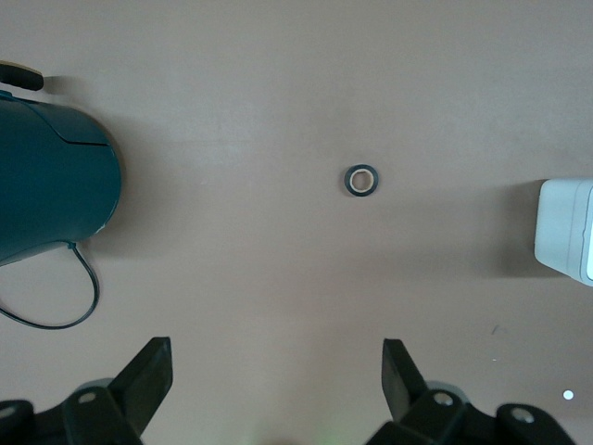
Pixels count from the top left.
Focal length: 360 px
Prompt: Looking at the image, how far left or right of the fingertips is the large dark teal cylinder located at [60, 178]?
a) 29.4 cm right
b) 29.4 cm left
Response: b) 29.4 cm left

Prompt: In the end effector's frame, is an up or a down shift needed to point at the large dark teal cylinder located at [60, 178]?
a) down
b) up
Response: b) up

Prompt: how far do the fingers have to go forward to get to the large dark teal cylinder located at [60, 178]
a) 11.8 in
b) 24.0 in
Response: a) 11.8 in

